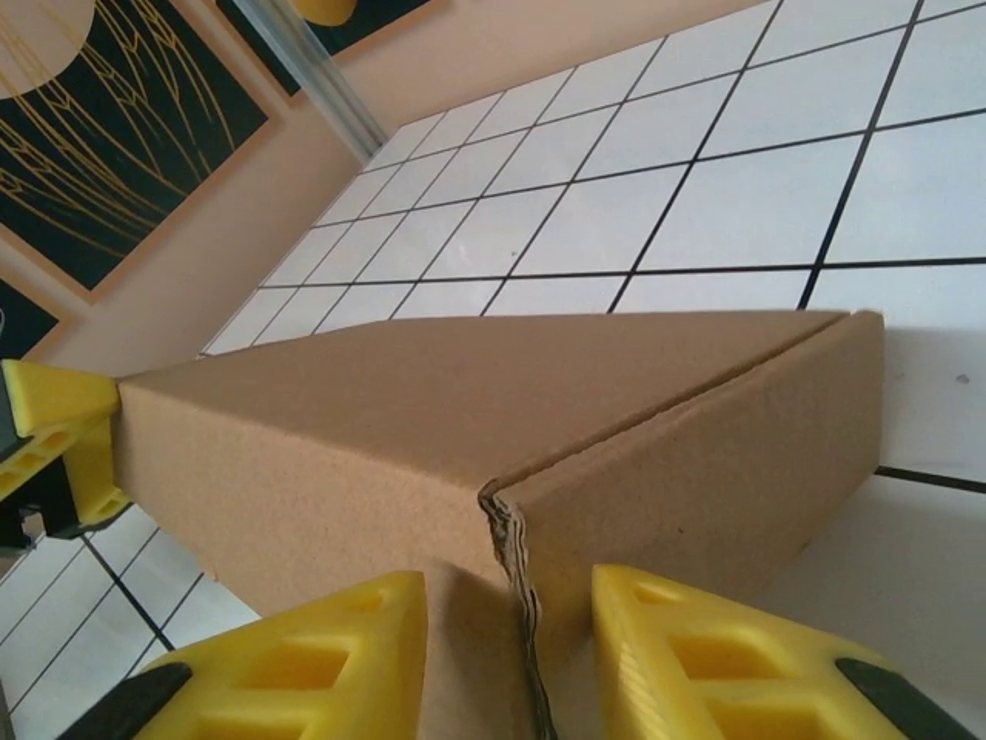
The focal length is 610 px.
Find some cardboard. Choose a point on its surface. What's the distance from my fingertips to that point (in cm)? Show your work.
Where the fingertips would meet: pixel (506, 601), depth ~ 9.3 cm
Cardboard: pixel (498, 455), depth ~ 10.1 cm
Ahead = object depth - fingertip depth = 10.1 - 9.3 = 0.8 cm
Right of the fingertips ~ -0.1 cm
Down from the fingertips ~ -2.1 cm
Straight-line distance = sqrt(ahead**2 + right**2 + down**2) = sqrt(0.8**2 + (-0.1)**2 + (-2.1)**2) = 2.2 cm
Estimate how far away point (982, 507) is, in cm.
18.3
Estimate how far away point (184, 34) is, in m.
0.698
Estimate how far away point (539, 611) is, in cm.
8.8
